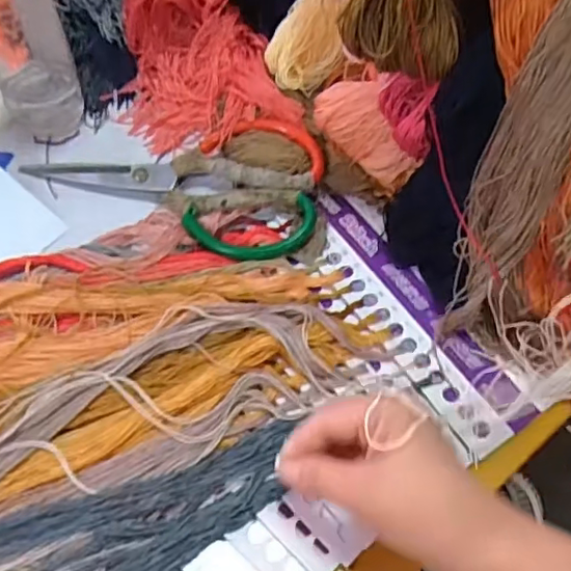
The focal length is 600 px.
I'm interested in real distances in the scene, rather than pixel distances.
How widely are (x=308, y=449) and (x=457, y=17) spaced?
0.23m

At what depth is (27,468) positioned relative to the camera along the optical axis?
1.085 ft

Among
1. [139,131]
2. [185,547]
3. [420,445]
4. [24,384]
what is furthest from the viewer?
[139,131]

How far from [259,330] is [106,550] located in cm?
14.9

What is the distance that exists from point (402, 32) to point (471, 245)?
12.9 cm

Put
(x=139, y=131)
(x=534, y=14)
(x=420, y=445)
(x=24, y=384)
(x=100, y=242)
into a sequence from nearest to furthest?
(x=420, y=445) → (x=534, y=14) → (x=24, y=384) → (x=100, y=242) → (x=139, y=131)

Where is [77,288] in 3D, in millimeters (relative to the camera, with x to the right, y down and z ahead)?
(-132, 2, 382)

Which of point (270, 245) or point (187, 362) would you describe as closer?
point (187, 362)

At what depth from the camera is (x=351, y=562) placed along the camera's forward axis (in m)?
0.32

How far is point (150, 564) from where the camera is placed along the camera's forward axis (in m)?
0.32

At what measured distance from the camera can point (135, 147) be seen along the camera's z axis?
472 millimetres

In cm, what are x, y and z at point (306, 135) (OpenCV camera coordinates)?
(1.5, -10.8, 43.3)

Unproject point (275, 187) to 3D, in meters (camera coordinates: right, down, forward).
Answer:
(-0.007, -0.069, 0.424)

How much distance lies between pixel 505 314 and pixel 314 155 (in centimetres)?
17.0

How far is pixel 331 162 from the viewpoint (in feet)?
1.43

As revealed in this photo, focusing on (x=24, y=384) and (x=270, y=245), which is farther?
(x=270, y=245)

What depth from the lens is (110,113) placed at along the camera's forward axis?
19.06 inches

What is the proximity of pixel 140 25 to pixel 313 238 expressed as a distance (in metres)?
0.22

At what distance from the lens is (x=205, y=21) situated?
0.48 m

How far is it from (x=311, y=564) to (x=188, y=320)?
16.0 cm

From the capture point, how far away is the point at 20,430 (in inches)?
13.49

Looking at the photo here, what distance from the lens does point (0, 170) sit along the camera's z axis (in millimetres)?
436

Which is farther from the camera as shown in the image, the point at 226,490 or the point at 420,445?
the point at 226,490
